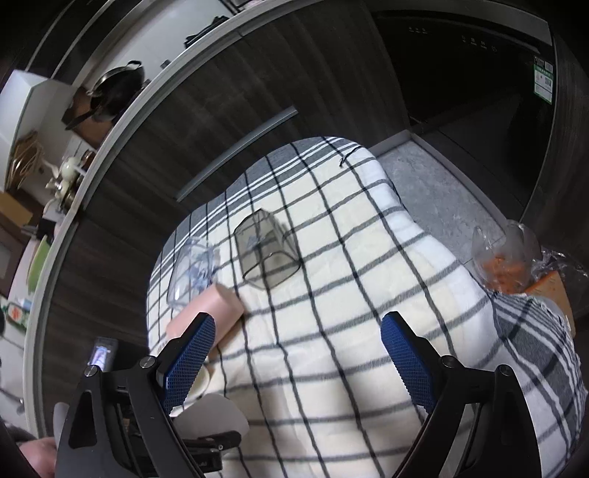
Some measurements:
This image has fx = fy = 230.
Report the point-to-point distance between point (365, 336) and point (401, 382).
[A] 6 centimeters
[B] 2 centimeters
[C] 4 centimeters

A

Between point (344, 432) and point (279, 227), what's closest to the camera?
[A] point (344, 432)
[B] point (279, 227)

A

What's the depth to point (365, 336)?
[A] 22 centimeters
[B] 33 centimeters
[C] 14 centimeters

A

Find the depth of point (304, 253).
[A] 138 centimeters
[B] 65 centimeters
[C] 295 centimeters
[D] 30 centimeters

D

